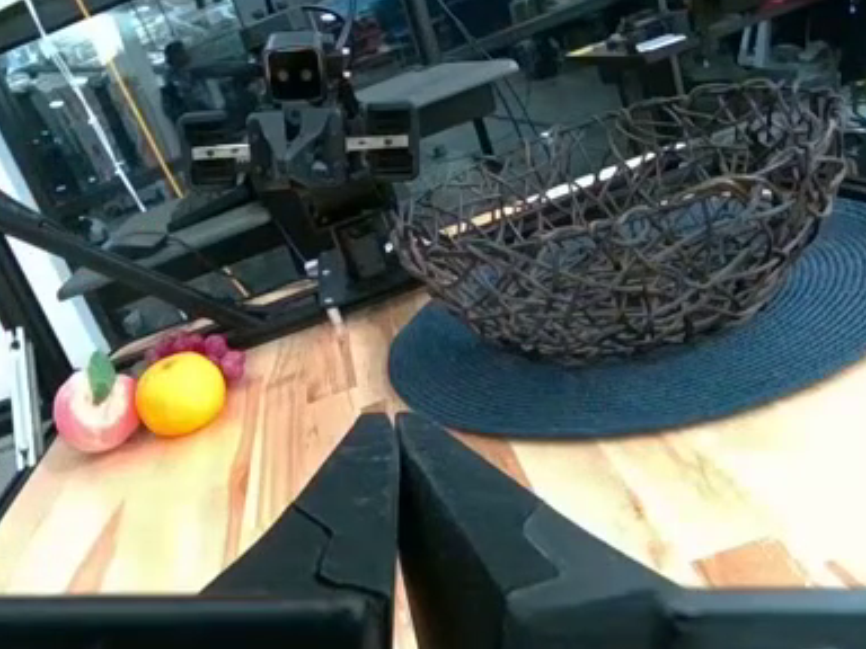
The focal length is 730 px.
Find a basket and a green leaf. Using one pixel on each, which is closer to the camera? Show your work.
Basket: pixel (612, 244), depth ≈ 39.6 cm
Green leaf: pixel (100, 368), depth ≈ 64.6 cm
Comparison: 39.6 < 64.6
Answer: basket
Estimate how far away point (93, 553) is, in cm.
49.3
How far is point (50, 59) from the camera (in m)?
3.65
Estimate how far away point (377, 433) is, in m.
0.10
